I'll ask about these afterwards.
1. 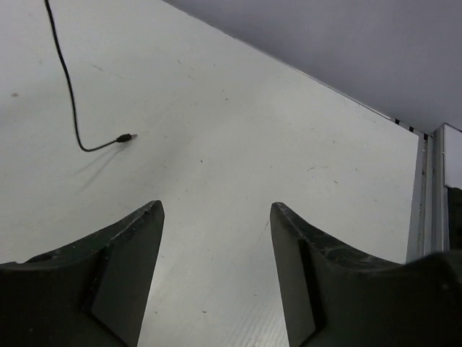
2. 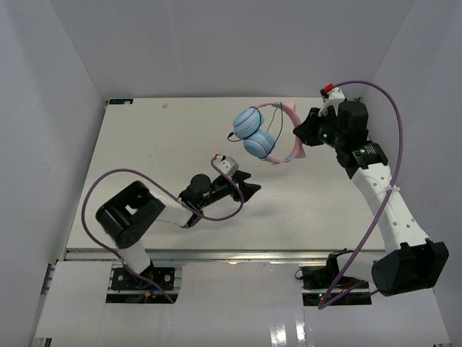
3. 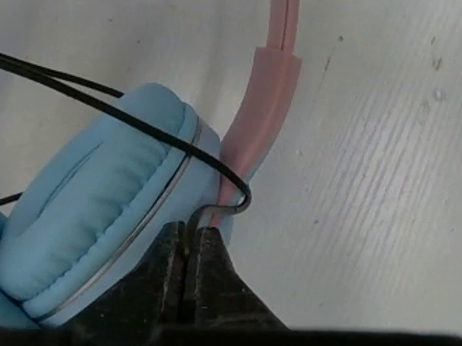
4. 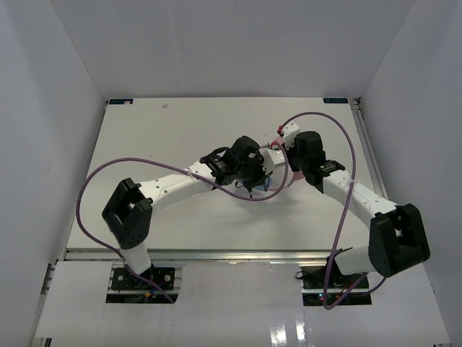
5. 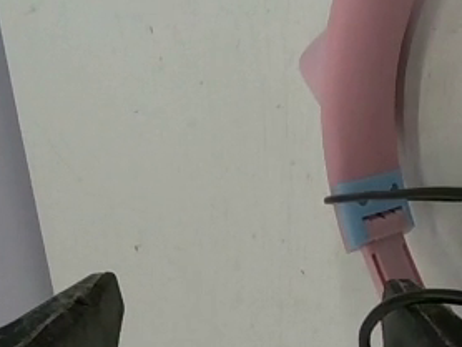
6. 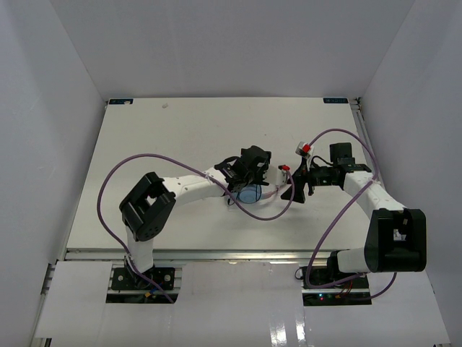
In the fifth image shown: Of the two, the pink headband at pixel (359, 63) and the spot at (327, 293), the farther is the spot at (327, 293).
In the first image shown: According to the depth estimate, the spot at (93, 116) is 338mm from the camera.
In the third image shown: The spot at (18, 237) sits 154mm from the camera.
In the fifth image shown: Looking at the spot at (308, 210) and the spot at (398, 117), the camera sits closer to the spot at (398, 117).
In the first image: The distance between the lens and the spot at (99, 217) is 261mm.
